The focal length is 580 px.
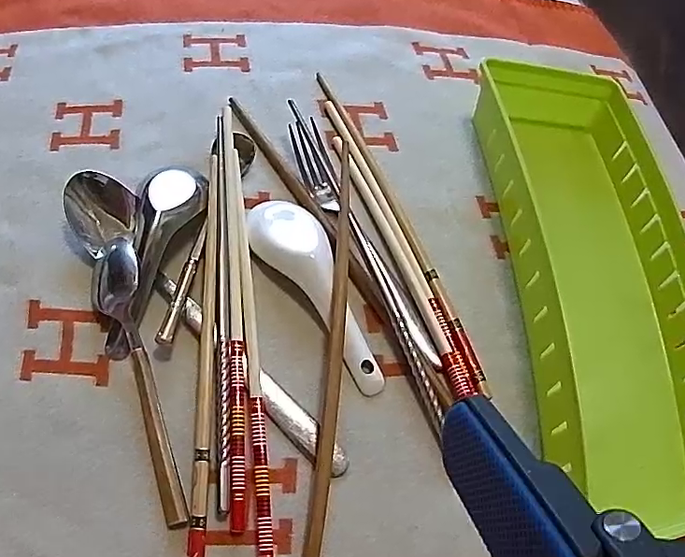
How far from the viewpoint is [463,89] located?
1.330ft

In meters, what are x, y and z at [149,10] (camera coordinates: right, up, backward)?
(-0.143, 0.211, -0.398)

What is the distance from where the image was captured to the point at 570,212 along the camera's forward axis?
36.3 centimetres

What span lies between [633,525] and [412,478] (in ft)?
0.643

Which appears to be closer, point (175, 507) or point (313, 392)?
point (175, 507)

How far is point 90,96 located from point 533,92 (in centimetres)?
30.8

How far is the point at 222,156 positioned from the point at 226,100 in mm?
61

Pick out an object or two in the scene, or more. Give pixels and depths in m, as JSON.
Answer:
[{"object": "white ceramic spoon", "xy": [294, 242], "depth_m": 0.295}, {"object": "fork", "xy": [309, 166], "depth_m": 0.339}]

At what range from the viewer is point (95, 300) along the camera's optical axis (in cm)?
27.1

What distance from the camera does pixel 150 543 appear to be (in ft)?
0.741

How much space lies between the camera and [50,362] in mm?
255

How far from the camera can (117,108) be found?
34.1 cm

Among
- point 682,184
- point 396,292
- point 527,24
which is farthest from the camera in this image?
point 527,24

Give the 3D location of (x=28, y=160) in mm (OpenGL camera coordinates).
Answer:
(-191, 73, -310)

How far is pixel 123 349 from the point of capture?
0.266 m

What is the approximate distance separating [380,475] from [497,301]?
11.9 cm

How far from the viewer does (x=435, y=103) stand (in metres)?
0.391

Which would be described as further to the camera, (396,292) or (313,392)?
(396,292)
